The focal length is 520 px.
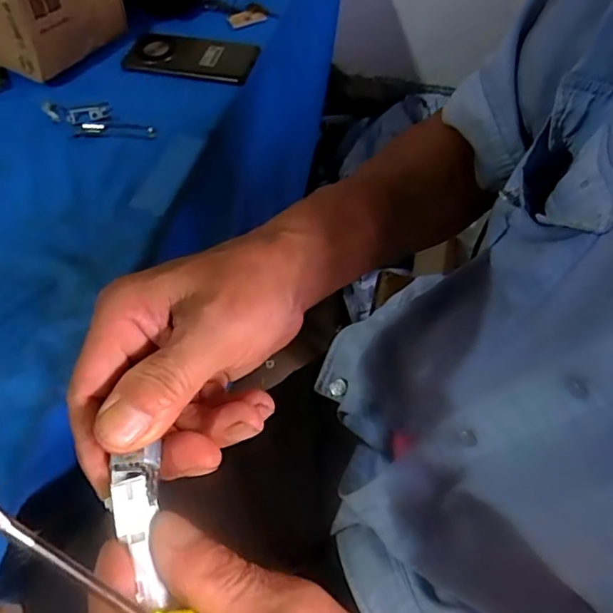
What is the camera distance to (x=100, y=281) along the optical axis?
1.587 feet

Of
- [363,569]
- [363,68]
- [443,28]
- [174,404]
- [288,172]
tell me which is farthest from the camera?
[363,68]

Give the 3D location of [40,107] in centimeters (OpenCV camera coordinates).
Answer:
(-31.0, -23.1, 61.2)

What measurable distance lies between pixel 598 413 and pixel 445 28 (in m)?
0.960

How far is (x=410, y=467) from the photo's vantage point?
366 mm

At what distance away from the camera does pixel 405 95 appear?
1.154 metres

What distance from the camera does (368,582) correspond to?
41.5 centimetres

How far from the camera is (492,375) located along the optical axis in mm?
336

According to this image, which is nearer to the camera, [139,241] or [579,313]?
[579,313]

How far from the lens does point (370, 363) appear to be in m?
0.423

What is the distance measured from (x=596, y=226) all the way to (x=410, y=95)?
3.257ft

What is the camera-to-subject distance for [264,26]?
69.1cm

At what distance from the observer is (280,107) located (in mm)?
779

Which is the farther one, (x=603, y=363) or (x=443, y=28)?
(x=443, y=28)

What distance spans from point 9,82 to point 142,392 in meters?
0.612

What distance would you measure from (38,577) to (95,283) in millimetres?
311

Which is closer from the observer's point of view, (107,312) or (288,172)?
(107,312)

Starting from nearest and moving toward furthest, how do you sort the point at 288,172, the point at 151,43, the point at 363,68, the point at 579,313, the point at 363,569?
the point at 579,313, the point at 363,569, the point at 151,43, the point at 288,172, the point at 363,68

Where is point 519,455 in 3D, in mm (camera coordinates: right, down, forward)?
(131, 91, 321)

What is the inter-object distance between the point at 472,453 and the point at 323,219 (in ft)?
0.619

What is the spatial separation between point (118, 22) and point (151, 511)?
0.671m

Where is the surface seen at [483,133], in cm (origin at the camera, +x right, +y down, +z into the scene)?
(11.8, -11.5, 34.9)

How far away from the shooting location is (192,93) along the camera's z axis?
0.625 m
